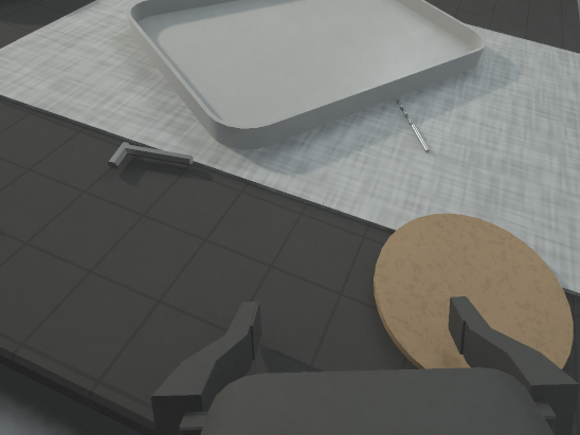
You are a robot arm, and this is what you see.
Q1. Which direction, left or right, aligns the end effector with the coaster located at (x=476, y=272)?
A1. right

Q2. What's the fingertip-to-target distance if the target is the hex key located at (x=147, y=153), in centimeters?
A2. about 14.2 centimeters

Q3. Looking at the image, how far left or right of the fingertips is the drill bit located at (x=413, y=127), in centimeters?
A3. right 4.5 centimeters

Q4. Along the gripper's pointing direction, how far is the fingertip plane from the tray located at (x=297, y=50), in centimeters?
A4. about 19.0 centimeters

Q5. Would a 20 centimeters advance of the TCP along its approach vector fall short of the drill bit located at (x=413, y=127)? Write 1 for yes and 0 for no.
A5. 0

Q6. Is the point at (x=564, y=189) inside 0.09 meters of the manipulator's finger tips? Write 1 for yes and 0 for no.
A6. 0

